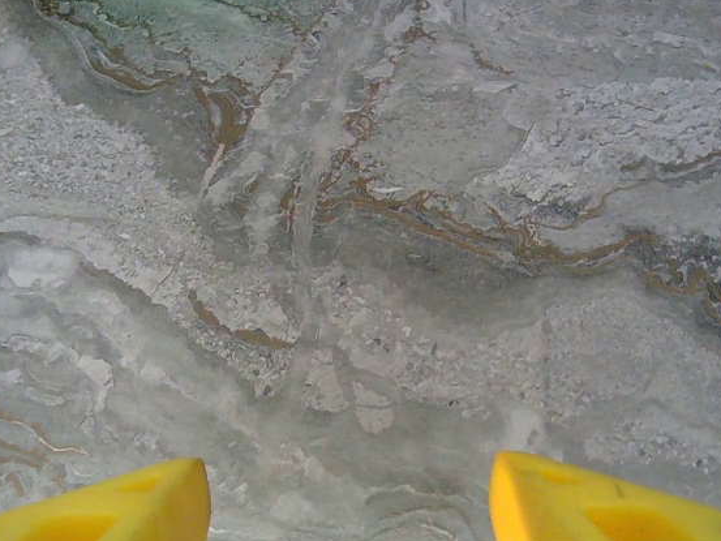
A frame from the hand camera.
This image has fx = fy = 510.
(1) depth from camera for the spot at pixel (665, 129)
Answer in millimeters.
Solution: 190
(2) depth from camera for the spot at pixel (369, 433)
Answer in millimeters.
Solution: 158
(3) depth from camera for the spot at pixel (642, 46)
Answer in millimeters.
Solution: 200
(4) depth from camera for the spot at pixel (20, 188)
Answer in millimeters.
Solution: 183
